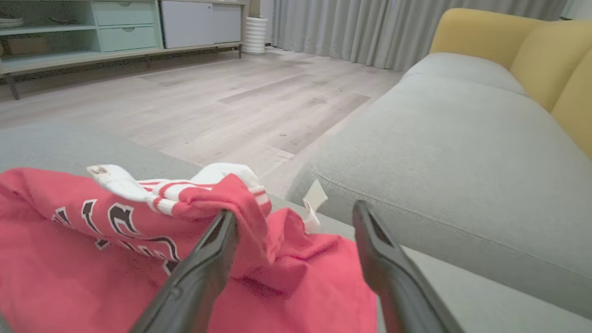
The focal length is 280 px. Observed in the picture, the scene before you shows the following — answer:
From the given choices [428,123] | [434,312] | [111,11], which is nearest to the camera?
[434,312]

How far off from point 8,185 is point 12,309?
115 millimetres

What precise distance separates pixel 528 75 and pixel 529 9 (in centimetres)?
166.4

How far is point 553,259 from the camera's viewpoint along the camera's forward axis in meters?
0.33

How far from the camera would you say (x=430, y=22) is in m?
2.96

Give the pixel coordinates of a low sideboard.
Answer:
[73, 31]

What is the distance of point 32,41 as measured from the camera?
1592 millimetres

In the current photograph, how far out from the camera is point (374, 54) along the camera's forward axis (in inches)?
130.40

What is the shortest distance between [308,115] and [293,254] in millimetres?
1486

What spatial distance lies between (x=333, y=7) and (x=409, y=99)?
3.01 m

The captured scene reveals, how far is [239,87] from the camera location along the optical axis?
79.20 inches

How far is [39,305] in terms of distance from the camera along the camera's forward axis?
0.499 ft

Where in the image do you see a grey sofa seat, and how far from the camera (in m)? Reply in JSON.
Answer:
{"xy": [467, 149], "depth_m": 0.514}

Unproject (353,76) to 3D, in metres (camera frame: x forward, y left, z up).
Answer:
(2.736, -0.550, 0.852)

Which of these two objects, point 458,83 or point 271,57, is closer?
point 458,83

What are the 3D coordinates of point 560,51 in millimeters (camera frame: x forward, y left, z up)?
(1198, -1139, 498)

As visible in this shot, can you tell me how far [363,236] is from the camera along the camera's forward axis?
0.299 feet

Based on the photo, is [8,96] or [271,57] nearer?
[8,96]

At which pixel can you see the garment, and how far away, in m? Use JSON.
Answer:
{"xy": [73, 266], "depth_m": 0.184}

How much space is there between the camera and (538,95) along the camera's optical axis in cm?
121.2
